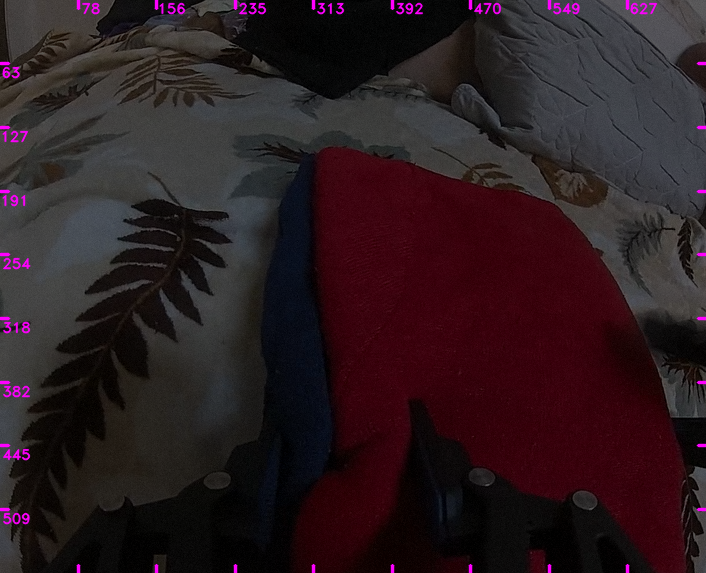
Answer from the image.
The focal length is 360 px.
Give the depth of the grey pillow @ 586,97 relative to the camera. 34.4 centimeters
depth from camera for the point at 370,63 40.3 centimeters
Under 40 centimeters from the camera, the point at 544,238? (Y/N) Y
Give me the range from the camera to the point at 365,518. 7.9 centimeters
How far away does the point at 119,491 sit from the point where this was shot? 9.4 centimeters
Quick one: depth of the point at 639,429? 12.0 centimeters
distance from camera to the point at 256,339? 15.2 centimeters
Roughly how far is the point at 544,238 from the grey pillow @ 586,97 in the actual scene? 32.0 centimeters
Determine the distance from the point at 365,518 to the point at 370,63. 48.2 centimeters
